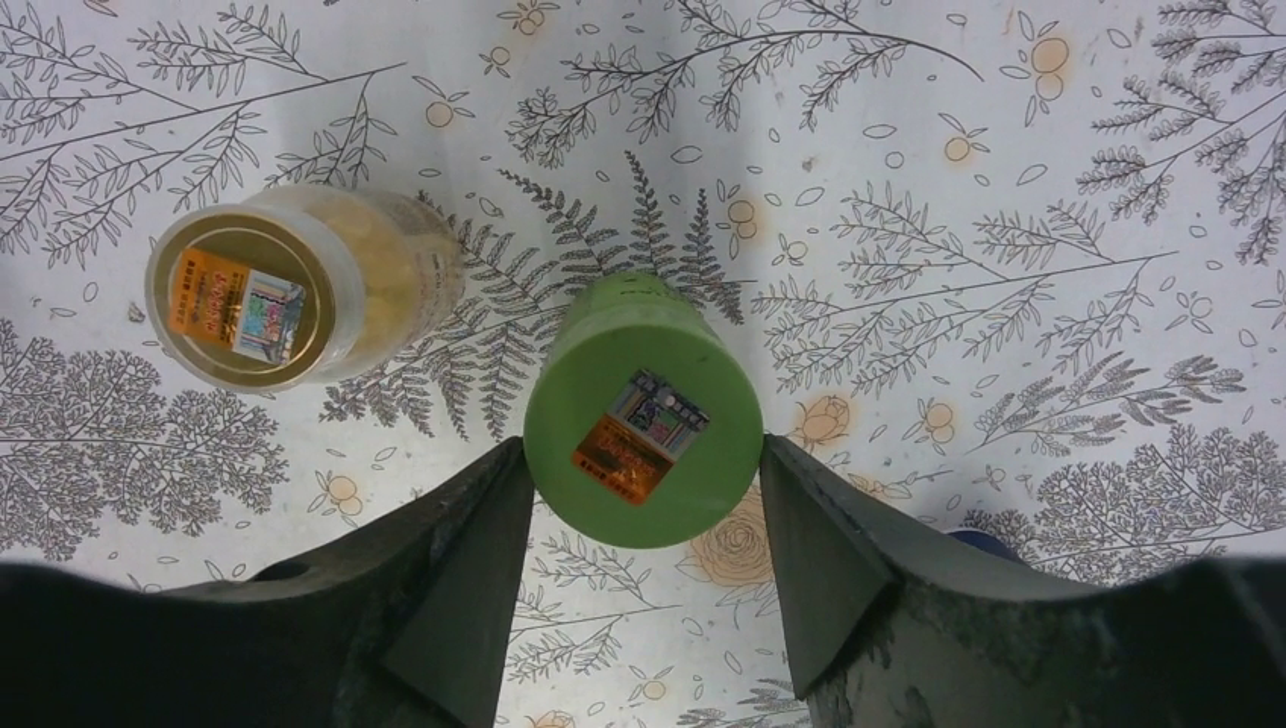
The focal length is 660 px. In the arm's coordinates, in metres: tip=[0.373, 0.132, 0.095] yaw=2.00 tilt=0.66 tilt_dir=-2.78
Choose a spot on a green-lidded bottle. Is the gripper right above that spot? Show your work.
Green-lidded bottle: pixel (645, 420)
Where the gripper would land: (645, 452)
Offset right in the picture ≈ -0.001 m
Offset up in the picture ≈ 0.012 m
Picture right, in the arm's axes = (cos(yaw), sin(yaw)) = (cos(2.00), sin(2.00)) = (-0.416, 0.909)
Picture up, in the arm's axes = (-sin(yaw), cos(yaw)) = (-0.909, -0.416)
Move = offset right × picture right + offset up × picture up = -0.001 × (-0.416, 0.909) + 0.012 × (-0.909, -0.416) = (-0.010, -0.006) m
Goal = tip + move = (0.373, 0.132) + (-0.010, -0.006) = (0.363, 0.126) m
Distance to move = √((-0.010)² + (-0.006)²) = 0.012 m
Lined up (within 0.02 m)? 0.012 < 0.02, so yes
